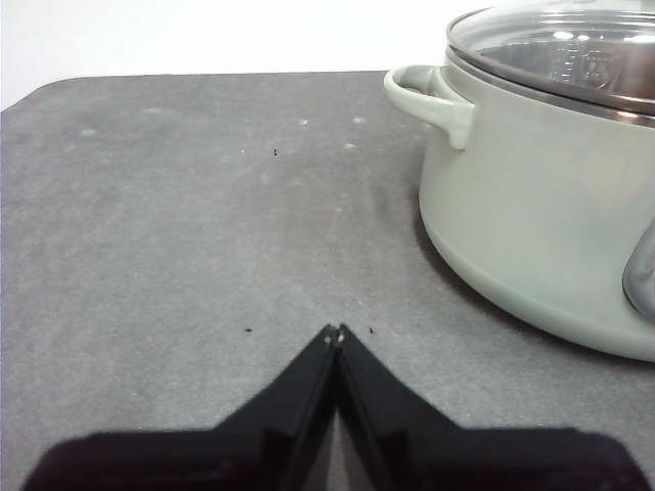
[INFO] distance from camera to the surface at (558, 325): 23.8 centimeters
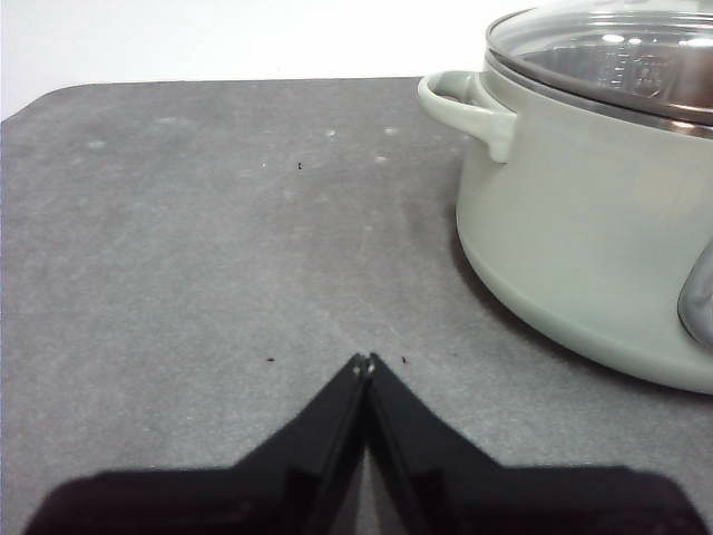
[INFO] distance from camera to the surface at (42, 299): 31.6 centimeters
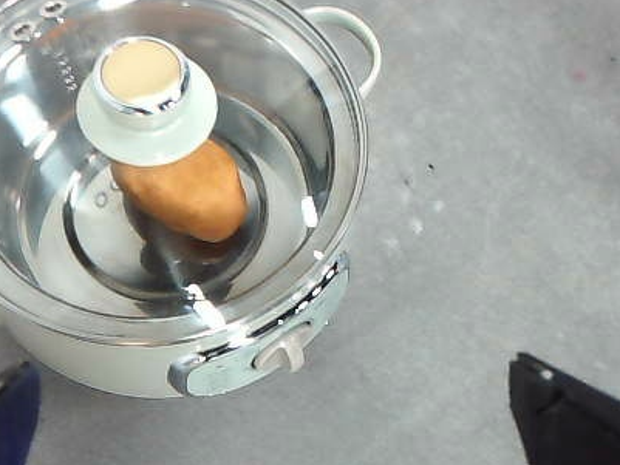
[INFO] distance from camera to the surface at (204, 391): 40.3 centimeters
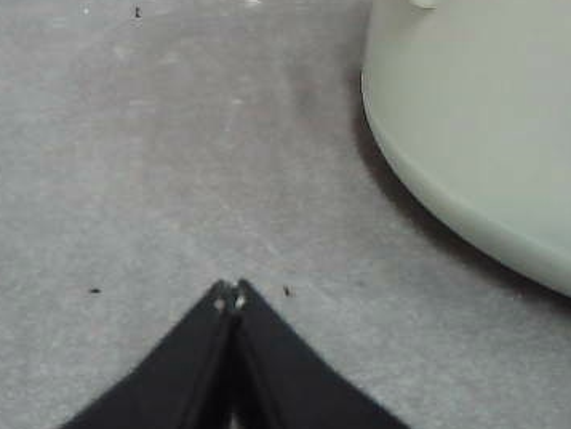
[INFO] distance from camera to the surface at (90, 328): 25.7 centimeters
